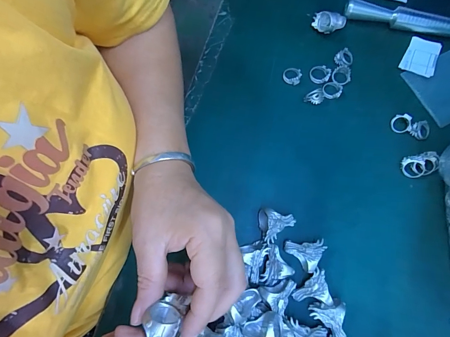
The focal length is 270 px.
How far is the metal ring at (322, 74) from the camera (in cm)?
32.8
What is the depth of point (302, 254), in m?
0.266
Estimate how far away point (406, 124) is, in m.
0.311
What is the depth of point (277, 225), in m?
0.270
